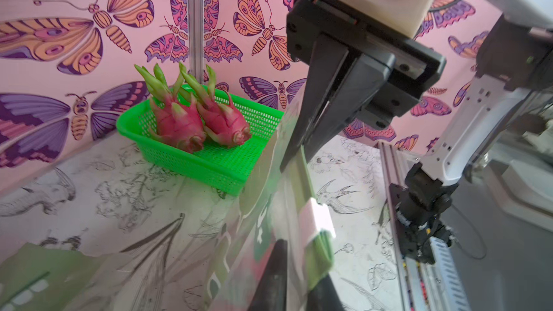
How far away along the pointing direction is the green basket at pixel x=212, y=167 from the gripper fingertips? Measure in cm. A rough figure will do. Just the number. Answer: 27
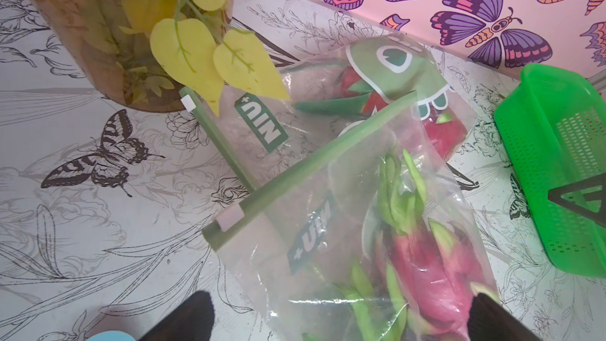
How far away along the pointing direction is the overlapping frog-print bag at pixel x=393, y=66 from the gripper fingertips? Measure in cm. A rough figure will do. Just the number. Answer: 26
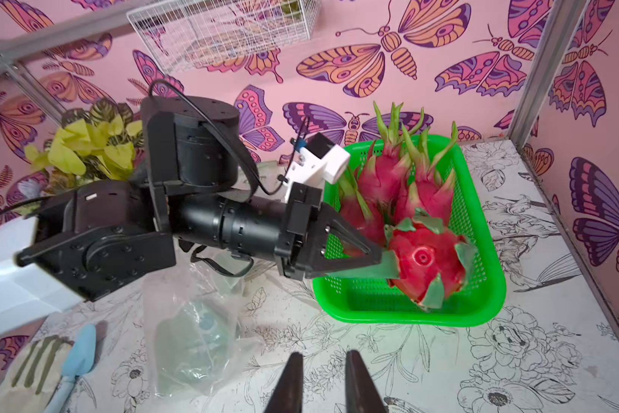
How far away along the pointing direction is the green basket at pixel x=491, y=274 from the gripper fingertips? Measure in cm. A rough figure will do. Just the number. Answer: 22
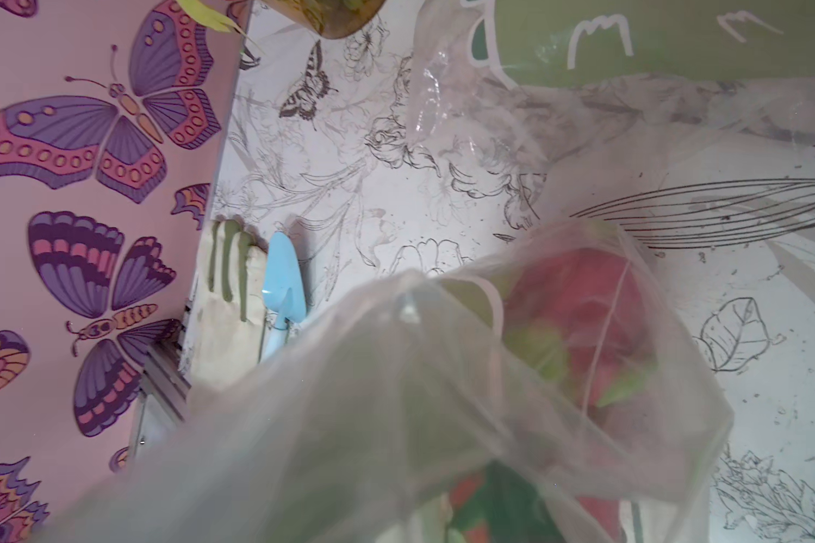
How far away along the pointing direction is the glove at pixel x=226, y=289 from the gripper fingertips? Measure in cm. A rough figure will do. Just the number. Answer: 31
